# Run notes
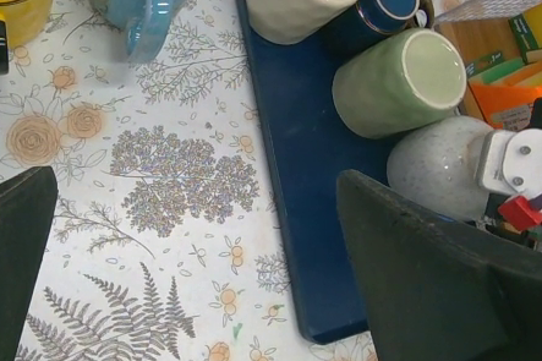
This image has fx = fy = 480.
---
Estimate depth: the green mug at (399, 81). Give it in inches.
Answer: 15.6 inches
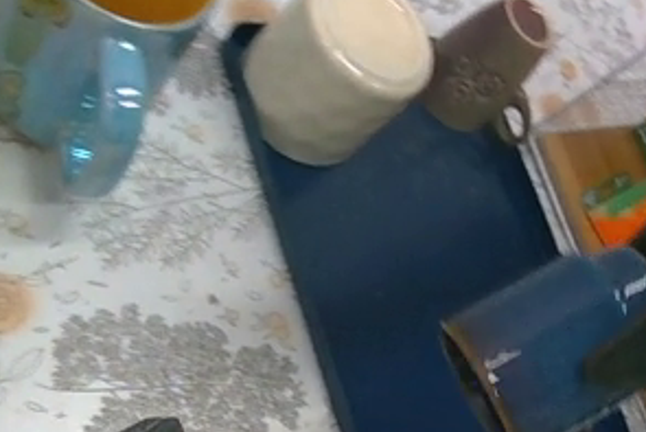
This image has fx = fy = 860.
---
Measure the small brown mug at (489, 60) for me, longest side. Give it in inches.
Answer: 3.9 inches
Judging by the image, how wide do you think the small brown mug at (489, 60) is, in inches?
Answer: 2.5 inches
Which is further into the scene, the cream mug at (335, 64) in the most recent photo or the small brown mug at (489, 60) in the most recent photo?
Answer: The small brown mug
